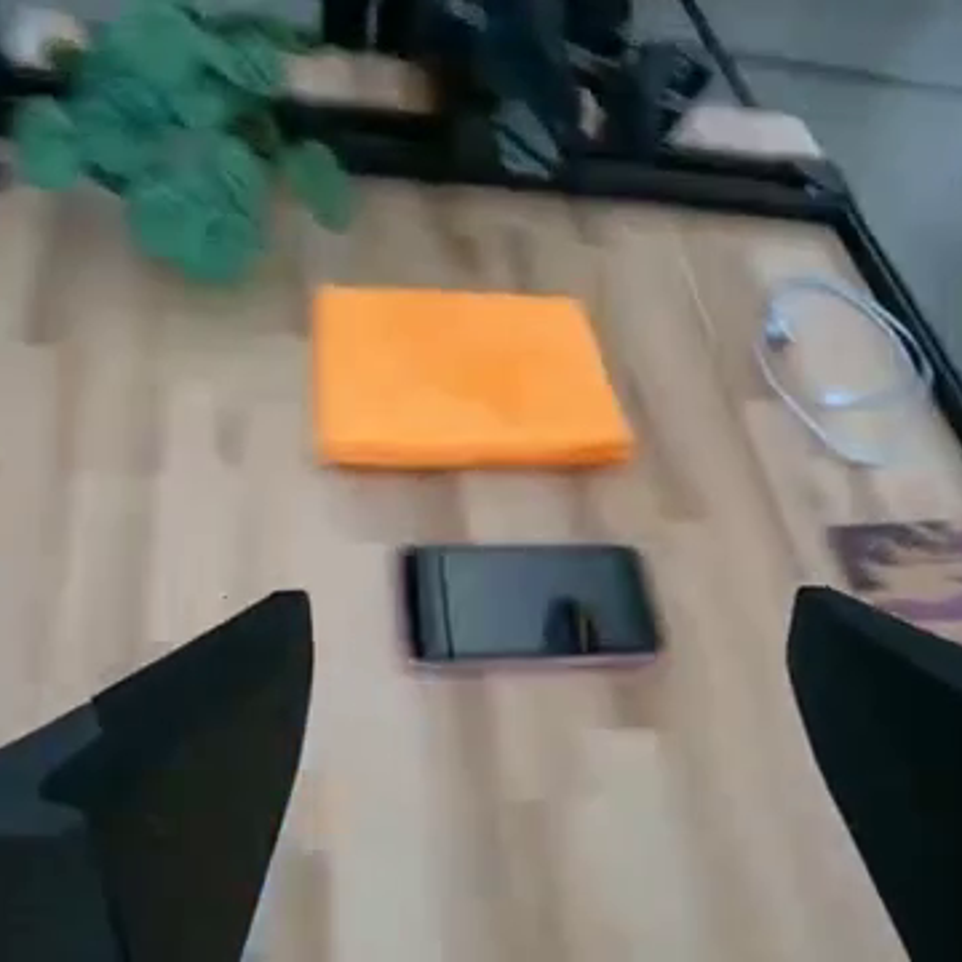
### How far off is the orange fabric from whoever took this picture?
22.4 in.

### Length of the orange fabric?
7.7 in.

